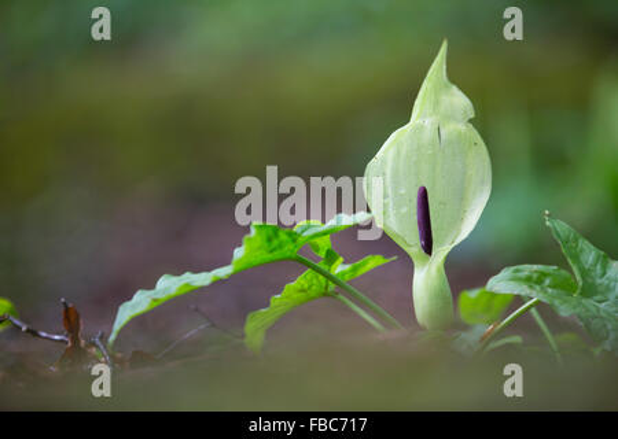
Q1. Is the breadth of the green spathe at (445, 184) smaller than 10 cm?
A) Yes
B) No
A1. A

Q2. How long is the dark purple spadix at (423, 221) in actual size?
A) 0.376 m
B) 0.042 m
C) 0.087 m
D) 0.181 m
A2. B

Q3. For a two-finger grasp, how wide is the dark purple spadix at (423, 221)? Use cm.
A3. 0.9 cm.

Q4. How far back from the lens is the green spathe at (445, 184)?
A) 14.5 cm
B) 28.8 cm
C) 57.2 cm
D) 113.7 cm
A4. C

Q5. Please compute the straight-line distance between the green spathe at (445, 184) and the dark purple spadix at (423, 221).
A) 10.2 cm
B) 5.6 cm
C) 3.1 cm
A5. C

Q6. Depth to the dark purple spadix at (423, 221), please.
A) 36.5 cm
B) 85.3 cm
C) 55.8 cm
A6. C

